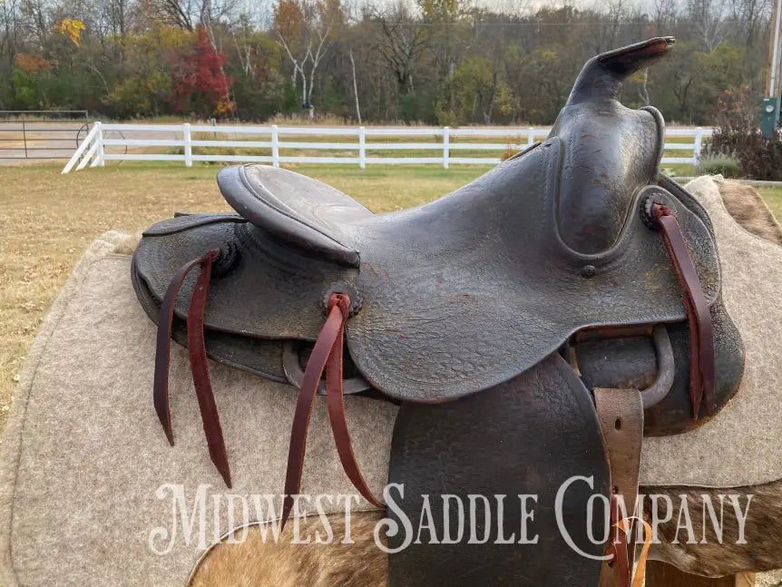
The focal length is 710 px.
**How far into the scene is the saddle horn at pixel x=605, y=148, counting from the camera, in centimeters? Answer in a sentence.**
I'd estimate 71.9 cm.

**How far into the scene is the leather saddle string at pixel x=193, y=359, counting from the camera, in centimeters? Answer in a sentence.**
I'd estimate 63.7 cm.

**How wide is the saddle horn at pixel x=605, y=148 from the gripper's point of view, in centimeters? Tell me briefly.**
Best guess: 11.7 cm.

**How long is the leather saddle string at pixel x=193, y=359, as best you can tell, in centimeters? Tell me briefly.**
around 20.1 cm

